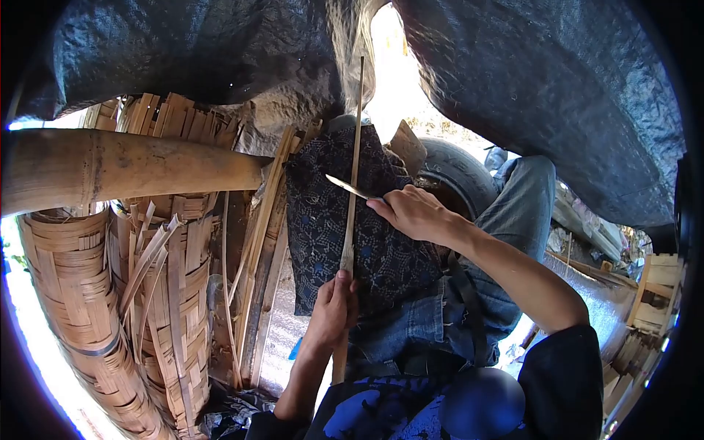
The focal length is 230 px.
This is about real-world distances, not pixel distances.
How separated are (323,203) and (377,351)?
251 millimetres

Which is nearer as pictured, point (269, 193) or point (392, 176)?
point (392, 176)

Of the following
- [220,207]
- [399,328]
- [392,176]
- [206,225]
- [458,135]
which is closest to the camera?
[399,328]

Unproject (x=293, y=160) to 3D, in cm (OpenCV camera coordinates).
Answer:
(-10.3, -9.5, 41.5)

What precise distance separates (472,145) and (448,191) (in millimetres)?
411

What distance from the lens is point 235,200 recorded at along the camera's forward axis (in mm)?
575

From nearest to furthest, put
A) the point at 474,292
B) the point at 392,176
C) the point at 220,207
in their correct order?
the point at 474,292
the point at 392,176
the point at 220,207

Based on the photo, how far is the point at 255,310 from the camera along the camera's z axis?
53.1cm

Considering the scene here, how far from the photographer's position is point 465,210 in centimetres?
67.7

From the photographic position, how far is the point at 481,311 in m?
0.294

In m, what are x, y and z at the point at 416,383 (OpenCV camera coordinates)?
(0.089, 0.223, 0.217)

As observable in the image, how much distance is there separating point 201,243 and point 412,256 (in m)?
0.450

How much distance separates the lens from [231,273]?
1.860ft

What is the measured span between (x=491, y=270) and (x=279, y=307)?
0.501 m

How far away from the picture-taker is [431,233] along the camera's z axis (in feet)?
0.993

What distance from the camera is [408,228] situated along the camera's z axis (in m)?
0.325

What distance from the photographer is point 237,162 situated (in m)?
0.369

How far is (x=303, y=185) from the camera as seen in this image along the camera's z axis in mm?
389

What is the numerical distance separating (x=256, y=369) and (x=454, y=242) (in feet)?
2.288

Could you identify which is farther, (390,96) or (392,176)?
(390,96)

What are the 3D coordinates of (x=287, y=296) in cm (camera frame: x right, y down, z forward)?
(-15.4, 21.9, 53.0)

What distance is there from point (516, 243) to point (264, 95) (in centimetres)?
70.9
